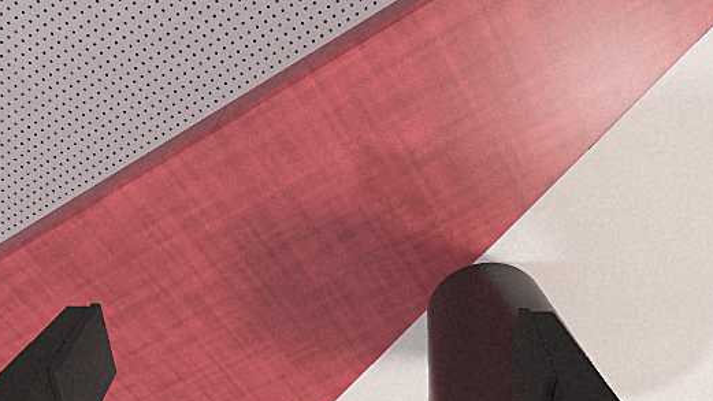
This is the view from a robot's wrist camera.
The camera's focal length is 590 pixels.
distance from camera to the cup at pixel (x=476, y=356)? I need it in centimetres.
It's 18.0 cm away.

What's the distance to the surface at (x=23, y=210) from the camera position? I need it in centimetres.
It's about 92.7 cm away.

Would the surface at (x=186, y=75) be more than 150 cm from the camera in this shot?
nope

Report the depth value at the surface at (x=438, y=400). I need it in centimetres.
Close to 18.1 cm.

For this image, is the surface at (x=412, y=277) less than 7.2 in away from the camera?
nope

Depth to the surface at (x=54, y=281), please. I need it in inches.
Roughly 9.2 in from the viewpoint.

